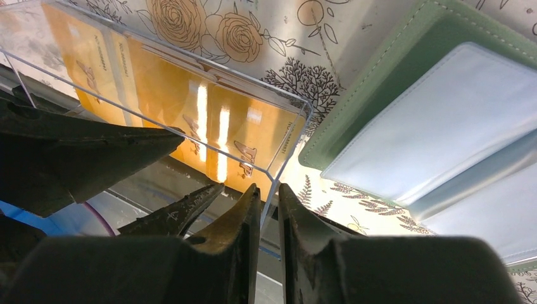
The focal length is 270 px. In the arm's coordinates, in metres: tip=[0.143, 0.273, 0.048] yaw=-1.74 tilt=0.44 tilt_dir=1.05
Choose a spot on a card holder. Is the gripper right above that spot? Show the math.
Card holder: at (465, 111)
Going straight down, the gripper lands at: (289, 154)
Error right in the image ≈ 0.076 m
Error up in the image ≈ 0.052 m
Image right, in the arm's axes = (cos(yaw), sin(yaw)) = (cos(-1.74), sin(-1.74)) = (-0.168, -0.986)
Image up, in the arm's axes = (-sin(yaw), cos(yaw)) = (0.986, -0.168)
Move = error right × image right + error up × image up = 0.076 × (-0.168, -0.986) + 0.052 × (0.986, -0.168) = (0.039, -0.084) m
Target = tip + move = (0.143, 0.273) + (0.039, -0.084) = (0.182, 0.189) m
Length of the move = √(0.039² + (-0.084)²) = 0.093 m
Lined up (within 0.02 m)? 0.093 ≥ 0.02, so no
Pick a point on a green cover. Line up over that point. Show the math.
Green cover: at (442, 23)
Going straight down, the gripper lands at: (289, 154)
Error right in the image ≈ 0.057 m
Error up in the image ≈ 0.083 m
Image right, in the arm's axes = (cos(yaw), sin(yaw)) = (cos(-1.74), sin(-1.74)) = (-0.168, -0.986)
Image up, in the arm's axes = (-sin(yaw), cos(yaw)) = (0.986, -0.168)
Move = error right × image right + error up × image up = 0.057 × (-0.168, -0.986) + 0.083 × (0.986, -0.168) = (0.072, -0.070) m
Target = tip + move = (0.143, 0.273) + (0.072, -0.070) = (0.215, 0.203) m
Length of the move = √(0.072² + (-0.070)²) = 0.100 m
Lined up before the move (within 0.02 m)? 0.100 ≥ 0.02, so no
